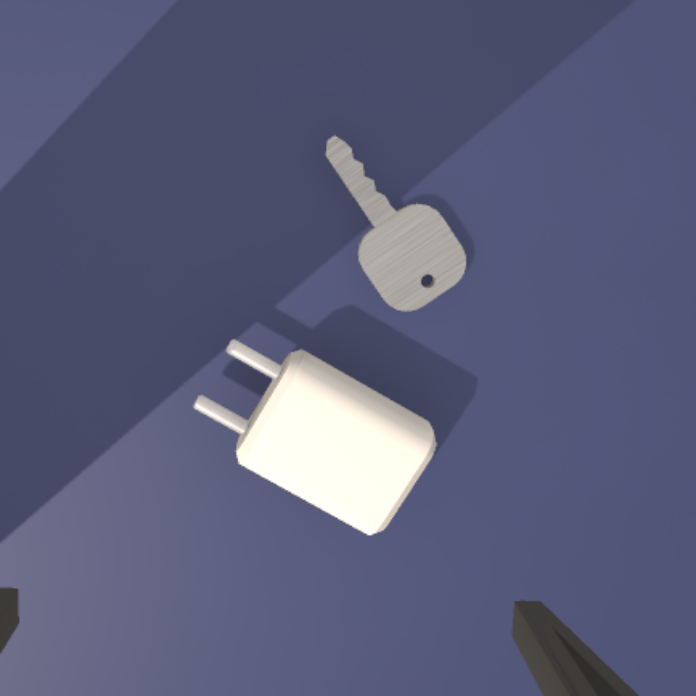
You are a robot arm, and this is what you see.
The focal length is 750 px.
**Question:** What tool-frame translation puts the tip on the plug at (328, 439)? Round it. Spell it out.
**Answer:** right: two centimetres, up: zero centimetres, forward: eight centimetres

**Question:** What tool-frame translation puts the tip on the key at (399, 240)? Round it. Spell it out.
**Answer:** right: four centimetres, up: six centimetres, forward: ten centimetres

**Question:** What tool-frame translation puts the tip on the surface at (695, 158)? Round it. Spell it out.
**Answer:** right: twelve centimetres, up: eight centimetres, forward: ten centimetres

